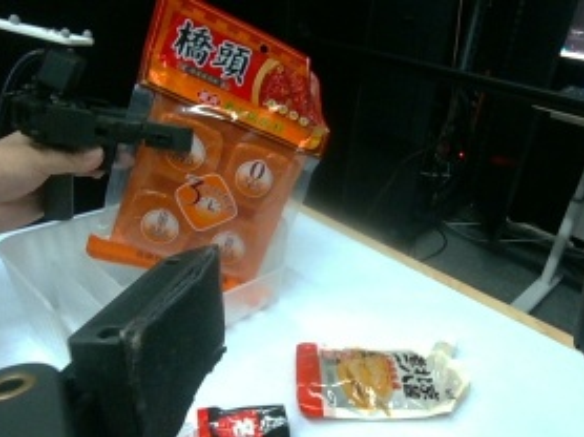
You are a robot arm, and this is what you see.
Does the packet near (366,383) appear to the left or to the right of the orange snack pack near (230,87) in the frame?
Right.
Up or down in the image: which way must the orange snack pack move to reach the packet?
Down.
